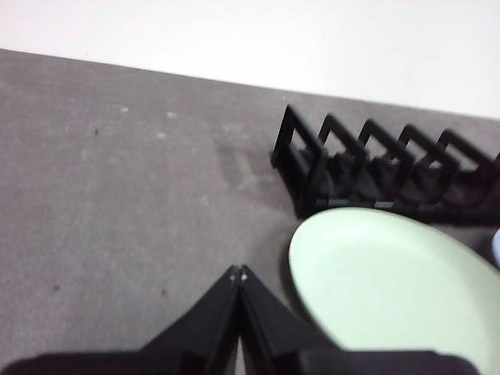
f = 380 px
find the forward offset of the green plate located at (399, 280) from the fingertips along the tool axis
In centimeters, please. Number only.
18
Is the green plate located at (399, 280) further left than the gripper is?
no
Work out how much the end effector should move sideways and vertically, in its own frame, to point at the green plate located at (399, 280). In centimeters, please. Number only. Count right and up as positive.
[14, -12]
